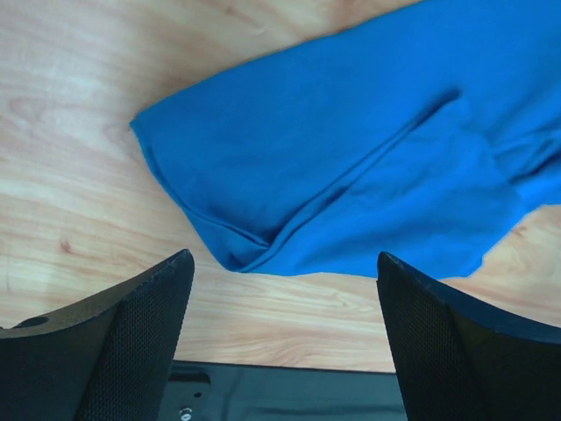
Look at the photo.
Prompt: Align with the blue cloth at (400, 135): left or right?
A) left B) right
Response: B) right

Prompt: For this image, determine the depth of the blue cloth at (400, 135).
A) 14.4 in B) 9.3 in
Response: B) 9.3 in

